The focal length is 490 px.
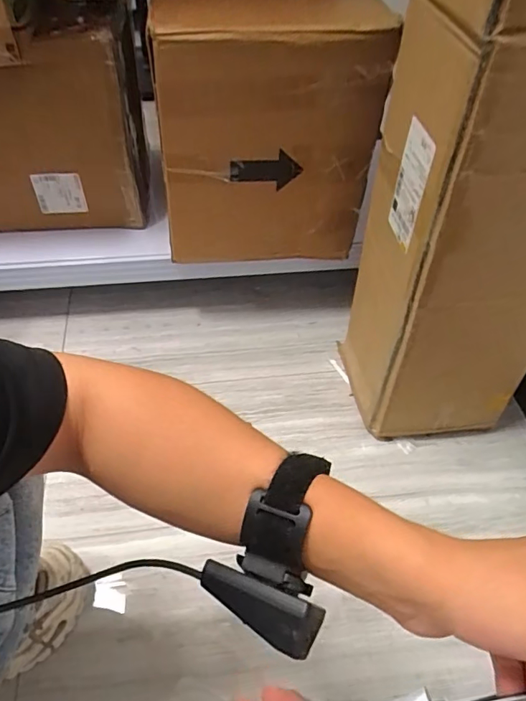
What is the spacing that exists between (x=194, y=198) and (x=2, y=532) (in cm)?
54.7

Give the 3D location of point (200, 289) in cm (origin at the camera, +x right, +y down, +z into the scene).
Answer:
(-13.0, -12.4, 100.2)

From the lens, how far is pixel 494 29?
39.2 centimetres

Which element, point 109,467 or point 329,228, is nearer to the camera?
point 109,467

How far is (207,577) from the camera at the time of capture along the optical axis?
282 millimetres

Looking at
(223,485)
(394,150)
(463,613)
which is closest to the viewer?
(463,613)

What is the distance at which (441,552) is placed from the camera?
236mm

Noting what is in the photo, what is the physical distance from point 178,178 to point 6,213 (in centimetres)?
36.3

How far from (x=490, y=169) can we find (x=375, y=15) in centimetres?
30.2

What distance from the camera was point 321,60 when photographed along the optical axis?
63.5 centimetres

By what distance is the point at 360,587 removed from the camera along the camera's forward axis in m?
0.25

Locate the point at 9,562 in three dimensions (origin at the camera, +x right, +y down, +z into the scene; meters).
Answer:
(-0.196, 0.164, 0.360)

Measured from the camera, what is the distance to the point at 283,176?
28.86 inches

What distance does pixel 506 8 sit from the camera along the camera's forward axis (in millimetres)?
382

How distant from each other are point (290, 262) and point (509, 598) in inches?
27.66

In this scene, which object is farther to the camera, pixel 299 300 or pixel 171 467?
pixel 299 300

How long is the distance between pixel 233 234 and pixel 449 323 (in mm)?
367

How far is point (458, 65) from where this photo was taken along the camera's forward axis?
521mm

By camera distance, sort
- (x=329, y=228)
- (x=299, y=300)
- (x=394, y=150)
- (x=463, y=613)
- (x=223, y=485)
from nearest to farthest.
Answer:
1. (x=463, y=613)
2. (x=223, y=485)
3. (x=394, y=150)
4. (x=329, y=228)
5. (x=299, y=300)

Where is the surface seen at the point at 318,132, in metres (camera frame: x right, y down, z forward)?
(0.075, -0.300, 0.692)

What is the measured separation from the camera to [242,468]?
26.6 cm

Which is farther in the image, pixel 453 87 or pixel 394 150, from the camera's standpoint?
pixel 394 150

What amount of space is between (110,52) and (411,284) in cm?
52.7
